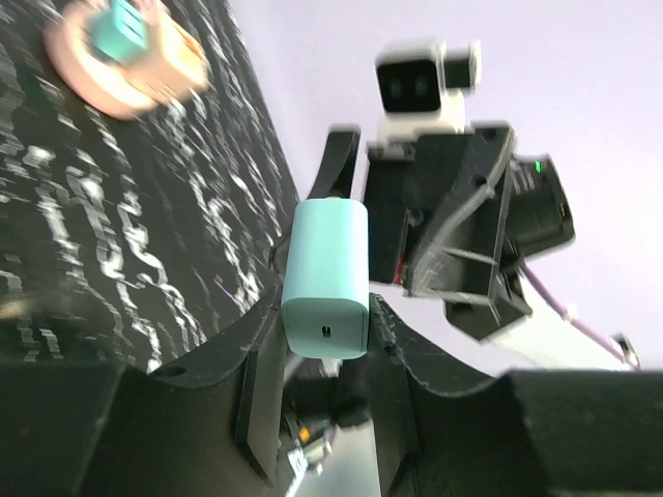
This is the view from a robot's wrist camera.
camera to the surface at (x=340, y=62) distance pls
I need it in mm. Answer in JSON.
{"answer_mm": 731}
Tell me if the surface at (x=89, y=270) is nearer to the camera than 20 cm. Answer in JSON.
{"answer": false}
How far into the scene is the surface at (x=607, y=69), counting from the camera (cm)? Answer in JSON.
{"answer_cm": 61.6}
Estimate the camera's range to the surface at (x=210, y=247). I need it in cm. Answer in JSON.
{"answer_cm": 50.3}
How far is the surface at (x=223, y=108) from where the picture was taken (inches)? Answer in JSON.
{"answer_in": 24.0}
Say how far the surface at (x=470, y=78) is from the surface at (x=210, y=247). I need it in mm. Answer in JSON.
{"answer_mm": 361}
